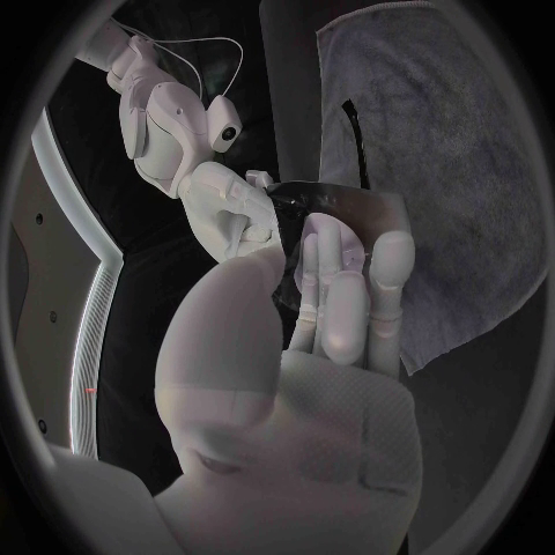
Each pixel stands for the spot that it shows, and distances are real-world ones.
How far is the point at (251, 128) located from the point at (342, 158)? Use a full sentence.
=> The real-world distance between the point at (251, 128) and the point at (342, 158) is approximately 39.7 in.
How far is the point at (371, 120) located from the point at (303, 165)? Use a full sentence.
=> The real-world distance between the point at (371, 120) and the point at (303, 165) is approximately 10.7 in.
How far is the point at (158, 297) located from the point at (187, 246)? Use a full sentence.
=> The real-world distance between the point at (158, 297) and the point at (187, 246) is approximately 14.1 in.
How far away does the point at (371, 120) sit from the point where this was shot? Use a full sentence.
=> The depth at the point at (371, 120) is 4.8 in.
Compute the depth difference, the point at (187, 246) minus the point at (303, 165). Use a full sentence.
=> Along the optical axis, the point at (187, 246) is offset behind the point at (303, 165) by 25.5 in.
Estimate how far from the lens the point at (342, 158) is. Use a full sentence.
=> The camera sees the point at (342, 158) at a depth of 8.0 in.
